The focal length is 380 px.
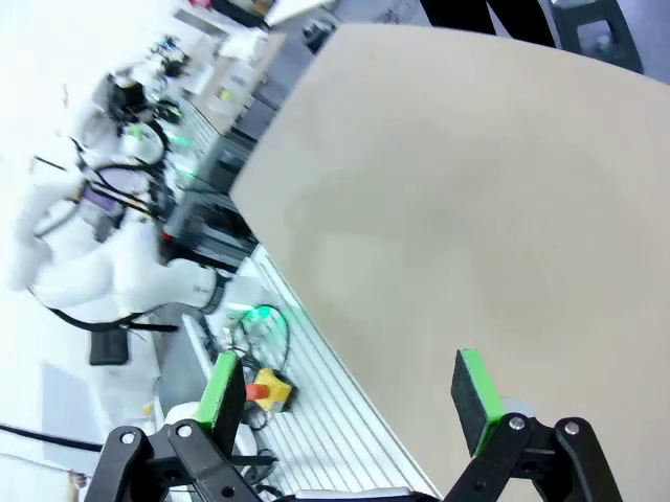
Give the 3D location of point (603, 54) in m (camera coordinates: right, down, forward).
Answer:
(1.032, -0.783, 1.058)

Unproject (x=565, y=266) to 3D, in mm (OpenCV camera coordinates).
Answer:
(262, 11, 381)

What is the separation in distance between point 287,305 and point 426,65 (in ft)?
2.098

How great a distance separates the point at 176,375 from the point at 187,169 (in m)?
1.123

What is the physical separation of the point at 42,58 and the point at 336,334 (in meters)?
4.456

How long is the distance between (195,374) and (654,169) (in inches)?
46.45

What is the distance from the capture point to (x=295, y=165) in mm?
852

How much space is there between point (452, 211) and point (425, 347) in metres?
0.192

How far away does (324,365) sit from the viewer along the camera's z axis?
78.6cm

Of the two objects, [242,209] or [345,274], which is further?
[242,209]

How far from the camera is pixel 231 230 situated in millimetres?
2499

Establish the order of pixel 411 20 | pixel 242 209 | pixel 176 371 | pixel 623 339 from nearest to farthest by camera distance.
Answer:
1. pixel 623 339
2. pixel 242 209
3. pixel 176 371
4. pixel 411 20

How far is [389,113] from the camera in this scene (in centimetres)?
67.5

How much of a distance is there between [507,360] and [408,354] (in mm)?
141

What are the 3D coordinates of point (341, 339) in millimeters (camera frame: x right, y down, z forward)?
(7, 131, 592)

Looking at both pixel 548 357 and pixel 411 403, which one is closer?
pixel 548 357

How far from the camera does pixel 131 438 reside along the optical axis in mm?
85

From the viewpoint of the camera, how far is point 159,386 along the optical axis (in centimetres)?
123.7

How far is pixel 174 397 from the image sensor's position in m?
1.126

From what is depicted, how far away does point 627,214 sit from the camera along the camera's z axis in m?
0.339

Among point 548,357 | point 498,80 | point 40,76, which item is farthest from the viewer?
point 40,76

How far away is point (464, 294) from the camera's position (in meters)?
0.467

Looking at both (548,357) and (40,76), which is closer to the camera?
(548,357)
